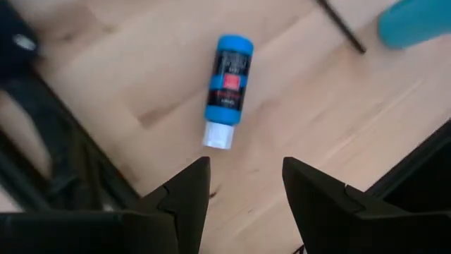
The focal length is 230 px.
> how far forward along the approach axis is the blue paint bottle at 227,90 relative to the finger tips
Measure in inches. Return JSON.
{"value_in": 3.8}
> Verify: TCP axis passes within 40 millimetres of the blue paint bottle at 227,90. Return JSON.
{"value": true}
